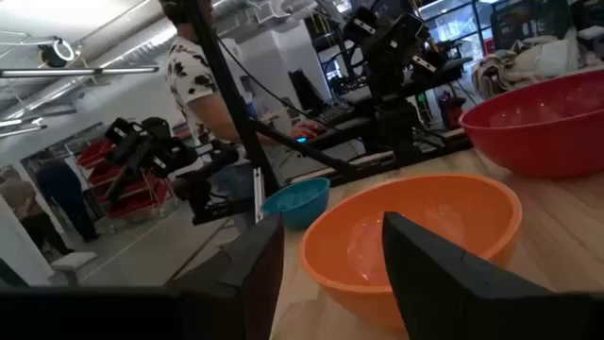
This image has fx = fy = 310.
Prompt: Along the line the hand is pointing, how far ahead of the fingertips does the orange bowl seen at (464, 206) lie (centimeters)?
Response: 20.2cm

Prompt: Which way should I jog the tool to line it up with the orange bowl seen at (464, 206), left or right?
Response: Right

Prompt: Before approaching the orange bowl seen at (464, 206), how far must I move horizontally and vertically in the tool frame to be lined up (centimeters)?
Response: 16.5cm to the right, 9.7cm down

